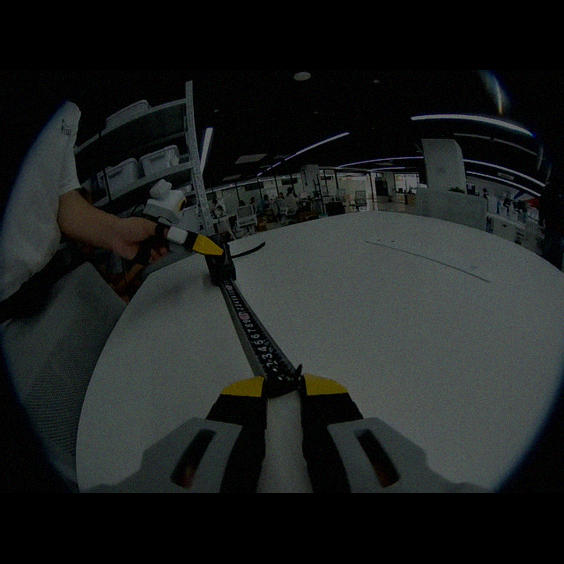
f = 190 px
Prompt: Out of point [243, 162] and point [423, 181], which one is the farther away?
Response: Point [243, 162].

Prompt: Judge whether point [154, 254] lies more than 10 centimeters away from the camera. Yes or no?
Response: Yes.

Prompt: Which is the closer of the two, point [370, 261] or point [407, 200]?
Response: Point [370, 261].

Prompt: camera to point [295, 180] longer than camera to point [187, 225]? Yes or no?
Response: Yes.

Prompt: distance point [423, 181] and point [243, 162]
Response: 533 centimeters.

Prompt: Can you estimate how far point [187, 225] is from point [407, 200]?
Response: 604 centimeters.

